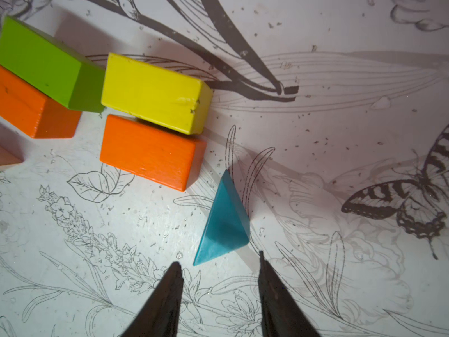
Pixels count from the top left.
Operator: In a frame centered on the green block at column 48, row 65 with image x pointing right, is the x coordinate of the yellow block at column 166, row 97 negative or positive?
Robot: positive
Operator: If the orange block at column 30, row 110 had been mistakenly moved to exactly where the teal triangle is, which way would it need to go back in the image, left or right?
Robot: left
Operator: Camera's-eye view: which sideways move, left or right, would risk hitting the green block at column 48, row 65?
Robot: left
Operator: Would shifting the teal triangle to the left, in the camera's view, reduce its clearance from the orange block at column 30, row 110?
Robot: yes
